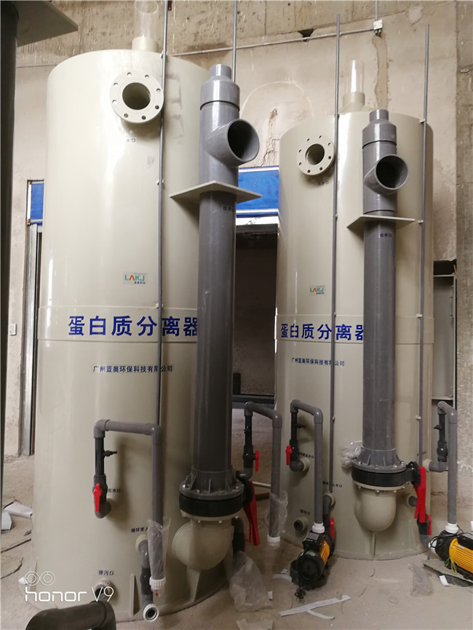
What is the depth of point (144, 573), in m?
2.450
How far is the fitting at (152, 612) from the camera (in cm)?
238.9
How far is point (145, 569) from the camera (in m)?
2.450
